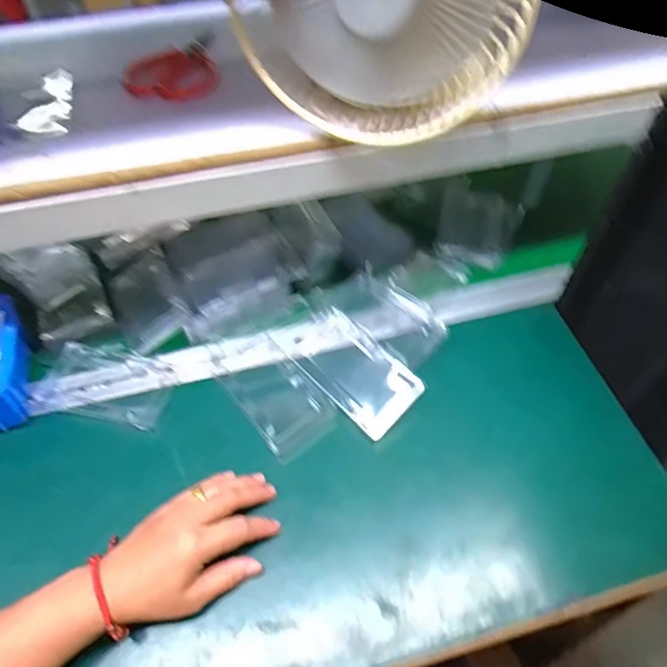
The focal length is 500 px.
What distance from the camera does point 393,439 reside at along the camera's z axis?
0.484 m

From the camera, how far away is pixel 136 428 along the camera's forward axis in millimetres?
480

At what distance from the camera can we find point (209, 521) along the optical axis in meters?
0.397

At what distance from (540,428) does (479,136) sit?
0.920ft

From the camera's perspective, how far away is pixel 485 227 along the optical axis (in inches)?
25.13

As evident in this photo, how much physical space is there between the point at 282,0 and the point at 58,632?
1.531 ft

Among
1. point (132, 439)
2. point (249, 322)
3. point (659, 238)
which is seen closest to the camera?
point (659, 238)

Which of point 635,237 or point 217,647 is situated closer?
point 217,647

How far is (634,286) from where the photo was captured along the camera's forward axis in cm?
46.2

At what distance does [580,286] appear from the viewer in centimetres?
54.3

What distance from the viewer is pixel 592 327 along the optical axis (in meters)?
0.525

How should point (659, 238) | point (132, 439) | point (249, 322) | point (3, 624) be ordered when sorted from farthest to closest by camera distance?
point (249, 322), point (132, 439), point (659, 238), point (3, 624)

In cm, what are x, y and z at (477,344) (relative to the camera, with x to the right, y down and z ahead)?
(15.1, 1.2, 52.9)

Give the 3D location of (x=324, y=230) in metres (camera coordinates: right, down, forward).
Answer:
(-0.010, -0.119, 0.578)

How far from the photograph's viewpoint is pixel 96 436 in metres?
0.477

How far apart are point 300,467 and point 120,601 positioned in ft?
0.586

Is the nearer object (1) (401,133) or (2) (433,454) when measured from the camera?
(1) (401,133)

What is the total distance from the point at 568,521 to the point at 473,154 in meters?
0.348

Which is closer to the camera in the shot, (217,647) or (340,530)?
(217,647)

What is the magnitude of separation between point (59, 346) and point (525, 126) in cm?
51.4

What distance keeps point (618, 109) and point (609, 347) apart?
22.3 cm

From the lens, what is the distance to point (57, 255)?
51.2 centimetres

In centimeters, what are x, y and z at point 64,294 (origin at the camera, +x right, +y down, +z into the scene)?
(-32.5, -4.7, 60.5)
